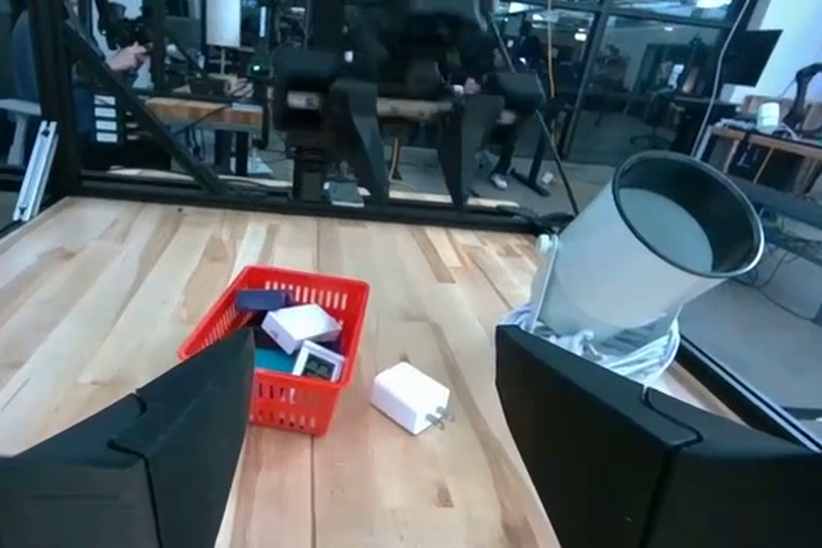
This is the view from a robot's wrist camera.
<question>If someone behind the camera can't find the white charger at [408, 398], should I say check to the right or left of the tilted grey cup at [638, 250]?</question>
<answer>left</answer>
<question>The tilted grey cup at [638, 250] is bigger than the white charger at [408, 398] in real life: true or false?</question>
<answer>true</answer>
<question>Sliding the white block at [303, 326] away from the tilted grey cup at [638, 250]? Push it left or right, as the camera sees it?</question>
<answer>left</answer>
<question>If the red tray at [285, 353] gets towed away from the middle of the image, which side goes last, right or left?</question>
<answer>right</answer>
